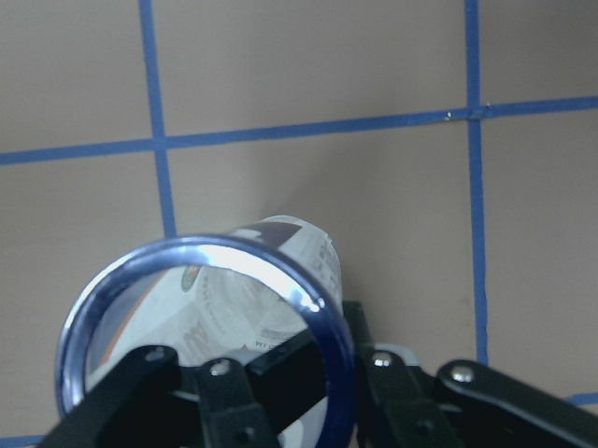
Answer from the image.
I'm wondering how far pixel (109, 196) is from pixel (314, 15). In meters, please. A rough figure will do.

Straight line: 0.21 m.

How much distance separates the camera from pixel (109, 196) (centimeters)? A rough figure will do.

Estimated at 34 cm.

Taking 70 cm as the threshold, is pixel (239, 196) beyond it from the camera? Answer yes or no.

no

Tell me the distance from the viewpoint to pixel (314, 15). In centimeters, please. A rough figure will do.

Roughly 32 cm from the viewpoint.

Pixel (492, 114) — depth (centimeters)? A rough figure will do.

Its depth is about 33 cm.

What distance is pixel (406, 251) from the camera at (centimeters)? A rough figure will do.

Around 34 cm.

